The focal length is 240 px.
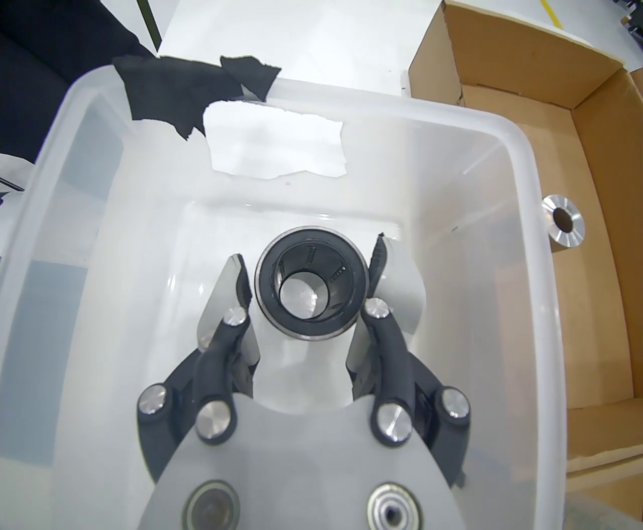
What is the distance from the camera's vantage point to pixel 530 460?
7.8cm

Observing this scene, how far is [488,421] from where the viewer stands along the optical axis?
0.101 m

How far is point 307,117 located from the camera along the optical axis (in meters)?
0.106

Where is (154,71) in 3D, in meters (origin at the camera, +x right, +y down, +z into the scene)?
(-0.064, -0.074, 0.092)

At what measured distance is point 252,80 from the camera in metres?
0.094

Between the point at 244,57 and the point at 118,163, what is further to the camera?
the point at 118,163

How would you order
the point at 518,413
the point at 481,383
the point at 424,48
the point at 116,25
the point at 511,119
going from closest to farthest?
the point at 518,413
the point at 481,383
the point at 424,48
the point at 511,119
the point at 116,25

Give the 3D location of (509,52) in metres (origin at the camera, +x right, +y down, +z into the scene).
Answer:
(0.181, -0.185, 0.200)

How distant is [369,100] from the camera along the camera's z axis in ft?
0.320

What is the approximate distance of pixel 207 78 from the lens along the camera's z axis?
0.095m

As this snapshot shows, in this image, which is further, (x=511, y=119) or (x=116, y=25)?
(x=116, y=25)

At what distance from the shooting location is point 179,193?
0.575ft

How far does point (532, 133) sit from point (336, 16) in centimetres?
24.5

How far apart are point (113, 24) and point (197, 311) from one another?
51.6cm

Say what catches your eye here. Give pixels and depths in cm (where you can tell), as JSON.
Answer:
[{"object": "clear plastic bin", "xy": [523, 151]}, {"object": "black cylindrical bearing", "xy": [310, 286], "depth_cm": 17.3}]

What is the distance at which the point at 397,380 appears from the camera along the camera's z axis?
65 millimetres

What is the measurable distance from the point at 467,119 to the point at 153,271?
0.650 feet
